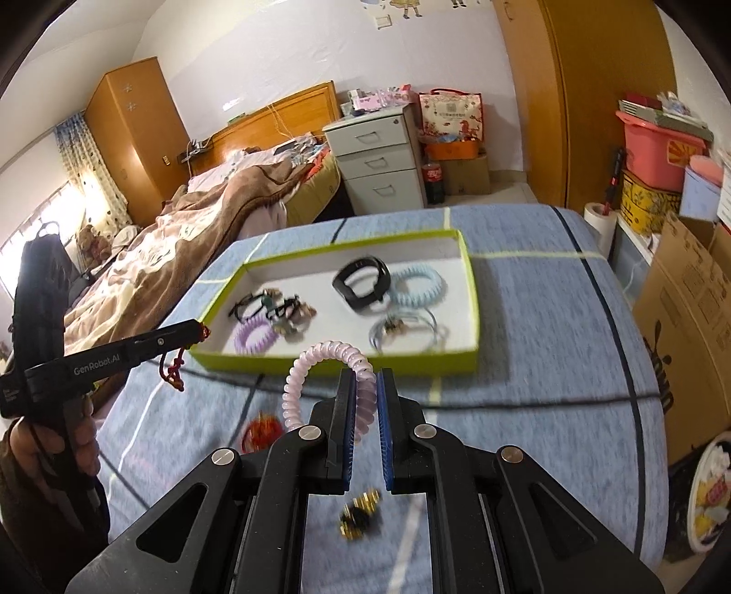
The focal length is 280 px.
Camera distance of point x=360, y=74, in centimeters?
126.1 centimeters.

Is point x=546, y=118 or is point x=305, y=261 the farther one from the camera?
Point x=546, y=118.

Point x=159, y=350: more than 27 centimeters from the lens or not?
No.

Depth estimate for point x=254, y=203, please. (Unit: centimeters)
84.0 centimeters.

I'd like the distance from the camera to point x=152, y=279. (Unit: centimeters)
68.5 centimeters.

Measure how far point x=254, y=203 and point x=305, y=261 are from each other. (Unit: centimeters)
65.3 centimeters.

